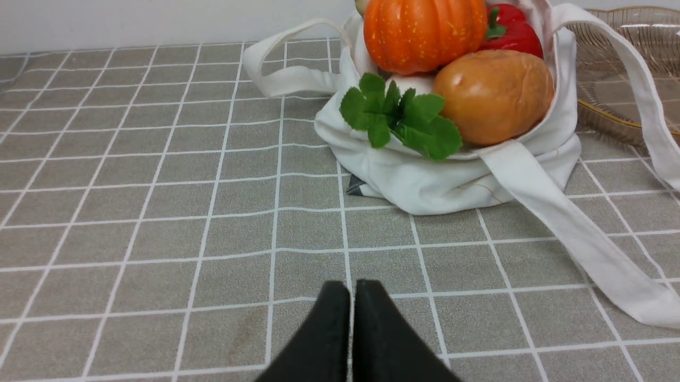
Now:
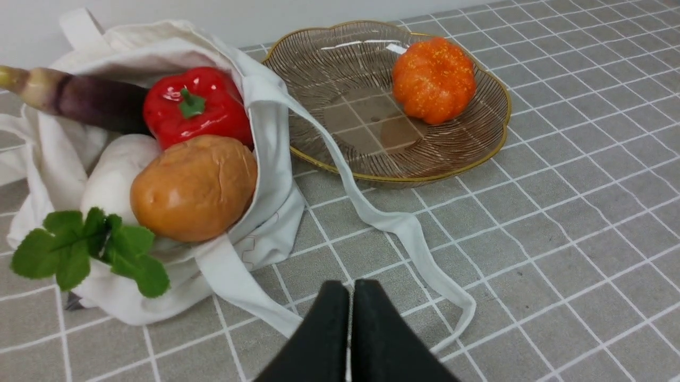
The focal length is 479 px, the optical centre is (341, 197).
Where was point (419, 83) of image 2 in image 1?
out of view
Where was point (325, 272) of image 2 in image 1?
[601, 219]
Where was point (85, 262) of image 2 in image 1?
[386, 131]
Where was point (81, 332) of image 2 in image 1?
[357, 212]
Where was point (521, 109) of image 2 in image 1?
out of view
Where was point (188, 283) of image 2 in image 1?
[462, 188]
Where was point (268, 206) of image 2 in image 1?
[547, 141]
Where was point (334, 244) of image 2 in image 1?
[612, 197]
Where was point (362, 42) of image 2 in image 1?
[650, 26]
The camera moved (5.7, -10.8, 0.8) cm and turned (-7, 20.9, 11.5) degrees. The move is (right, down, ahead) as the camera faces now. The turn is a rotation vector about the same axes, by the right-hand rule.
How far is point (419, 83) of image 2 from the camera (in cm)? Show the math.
Match in image 1: out of view, so can't triangulate
Estimated depth: about 45.8 cm
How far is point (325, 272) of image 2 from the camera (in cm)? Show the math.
Match in image 1: (601, 219)
Lens distortion: small
With the camera's turn undone = (601, 219) rotated by (7, -20.9, -11.5) degrees = (400, 131)
Parallax in y = 131 - 272 = -141 px
Pixels from centre = 131 - 197 = -66 px
Depth = (focal length * move down - pixels from centre * move ahead) / parallax = (479 * (-10.8) - (-66) * 0.8) / (-141) = (-5173.2 - (-52.8)) / (-141) = -5120.4 / (-141) = 36.3 cm
